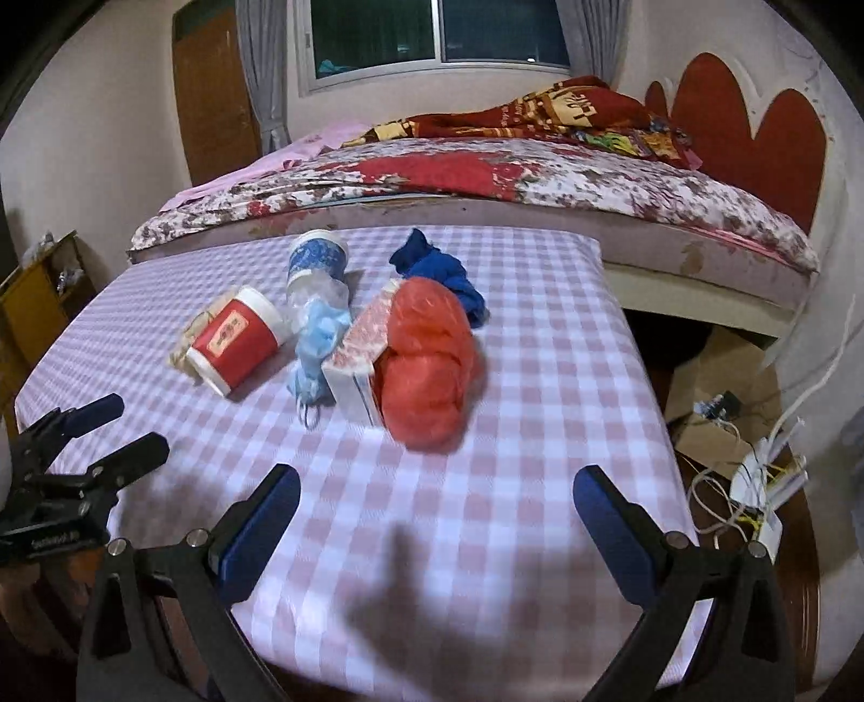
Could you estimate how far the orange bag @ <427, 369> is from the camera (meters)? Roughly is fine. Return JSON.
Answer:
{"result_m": 0.18}
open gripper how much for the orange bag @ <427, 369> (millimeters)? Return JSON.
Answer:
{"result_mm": 54}
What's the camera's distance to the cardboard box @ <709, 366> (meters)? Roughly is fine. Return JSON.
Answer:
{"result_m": 0.67}
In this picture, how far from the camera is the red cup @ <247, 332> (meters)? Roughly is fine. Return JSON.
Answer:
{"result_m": 0.23}
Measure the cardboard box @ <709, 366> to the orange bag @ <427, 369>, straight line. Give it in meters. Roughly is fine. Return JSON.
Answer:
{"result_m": 0.89}
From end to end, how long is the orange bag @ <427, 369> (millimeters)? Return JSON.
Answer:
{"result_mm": 105}
